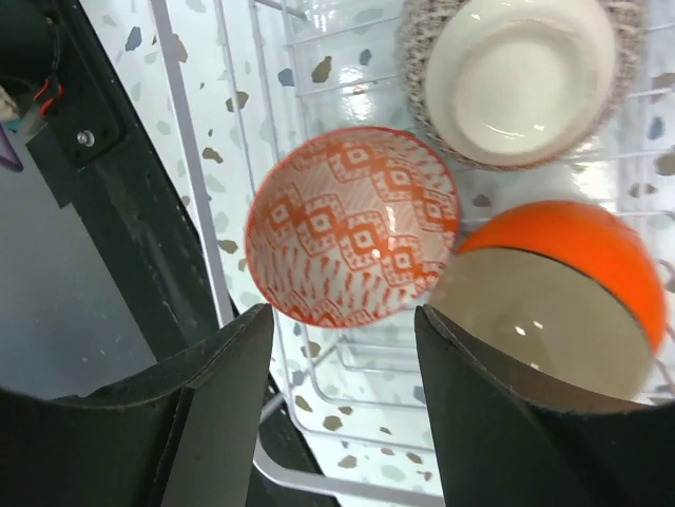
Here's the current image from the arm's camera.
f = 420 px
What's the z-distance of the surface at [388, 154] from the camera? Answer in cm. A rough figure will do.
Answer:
23cm.
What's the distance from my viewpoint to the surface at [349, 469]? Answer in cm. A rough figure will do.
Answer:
37cm.
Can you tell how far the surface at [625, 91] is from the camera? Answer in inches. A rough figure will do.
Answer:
7in.
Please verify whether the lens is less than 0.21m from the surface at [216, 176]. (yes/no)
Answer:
No.
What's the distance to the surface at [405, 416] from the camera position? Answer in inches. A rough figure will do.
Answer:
13in.
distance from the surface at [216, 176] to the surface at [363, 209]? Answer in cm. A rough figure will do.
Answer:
14cm.
